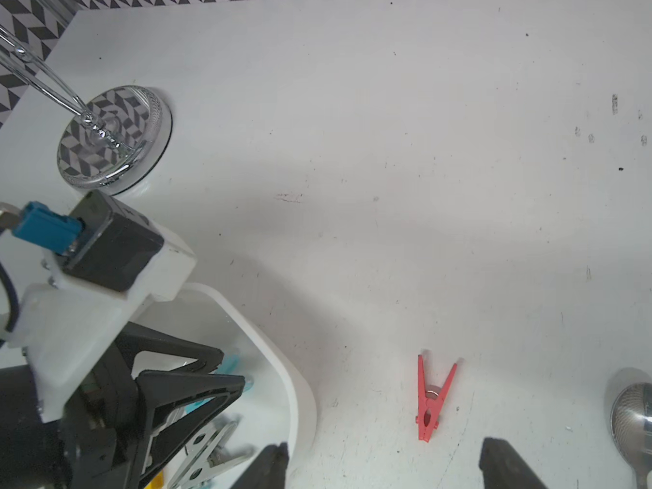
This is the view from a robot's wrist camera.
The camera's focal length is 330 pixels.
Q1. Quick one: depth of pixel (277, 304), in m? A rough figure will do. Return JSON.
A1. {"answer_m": 0.29}

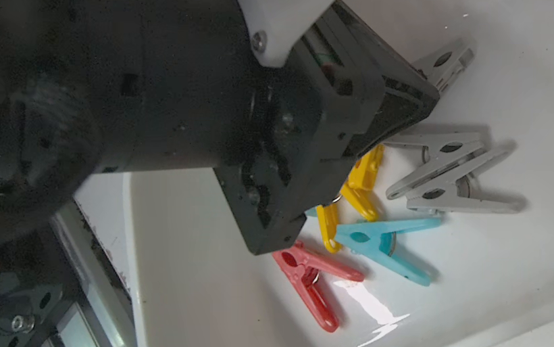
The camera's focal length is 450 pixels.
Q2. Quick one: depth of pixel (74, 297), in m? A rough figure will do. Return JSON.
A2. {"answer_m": 0.37}

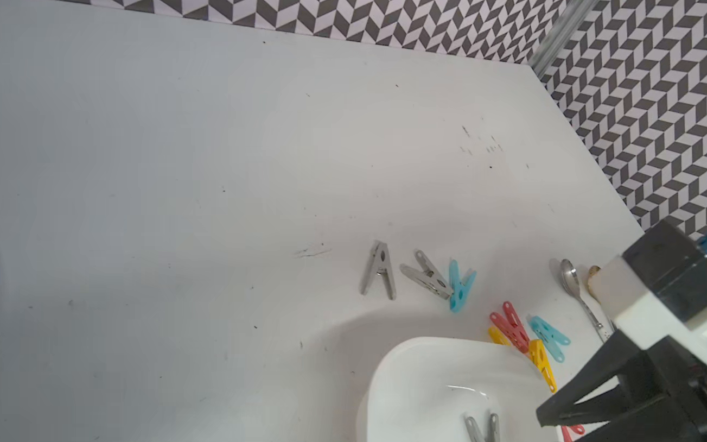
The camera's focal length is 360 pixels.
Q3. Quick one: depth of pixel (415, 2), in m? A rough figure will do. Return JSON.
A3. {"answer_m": 0.57}

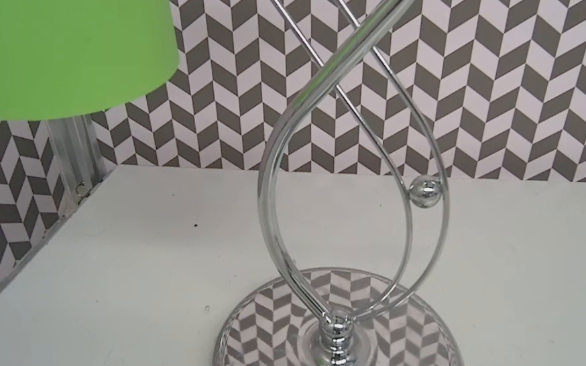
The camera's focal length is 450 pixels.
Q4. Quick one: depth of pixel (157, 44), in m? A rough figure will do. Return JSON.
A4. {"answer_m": 0.16}

